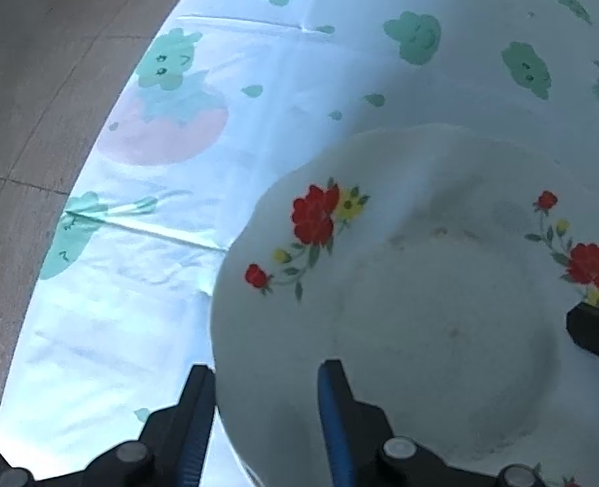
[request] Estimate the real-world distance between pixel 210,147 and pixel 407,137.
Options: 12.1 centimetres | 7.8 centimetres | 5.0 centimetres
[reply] 12.1 centimetres
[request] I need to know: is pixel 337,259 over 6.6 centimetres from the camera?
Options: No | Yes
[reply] Yes
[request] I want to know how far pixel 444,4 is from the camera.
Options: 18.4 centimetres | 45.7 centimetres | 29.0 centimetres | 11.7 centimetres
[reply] 29.0 centimetres
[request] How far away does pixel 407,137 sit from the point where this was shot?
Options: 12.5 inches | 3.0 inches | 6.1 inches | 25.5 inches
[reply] 6.1 inches
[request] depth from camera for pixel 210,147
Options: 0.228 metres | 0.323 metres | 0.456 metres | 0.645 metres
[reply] 0.228 metres
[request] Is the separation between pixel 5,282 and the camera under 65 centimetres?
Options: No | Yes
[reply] No
